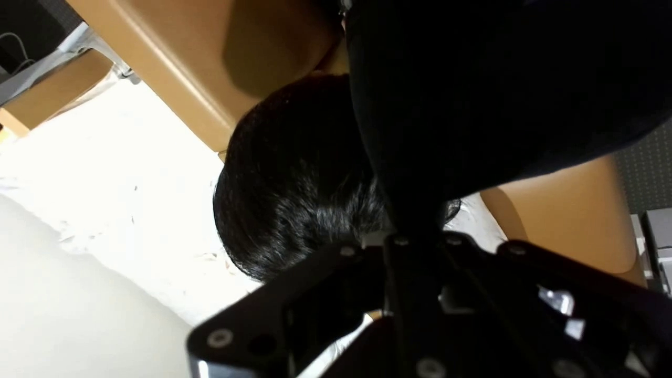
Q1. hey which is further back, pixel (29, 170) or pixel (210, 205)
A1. pixel (29, 170)

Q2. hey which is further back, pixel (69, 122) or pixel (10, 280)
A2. pixel (10, 280)

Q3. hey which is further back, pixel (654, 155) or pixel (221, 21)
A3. pixel (654, 155)

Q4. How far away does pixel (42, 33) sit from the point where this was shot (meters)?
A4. 2.0 metres

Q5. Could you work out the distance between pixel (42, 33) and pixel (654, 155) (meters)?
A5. 2.9 metres

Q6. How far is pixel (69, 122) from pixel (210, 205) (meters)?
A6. 0.5 metres

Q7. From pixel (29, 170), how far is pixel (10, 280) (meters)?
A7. 0.6 metres

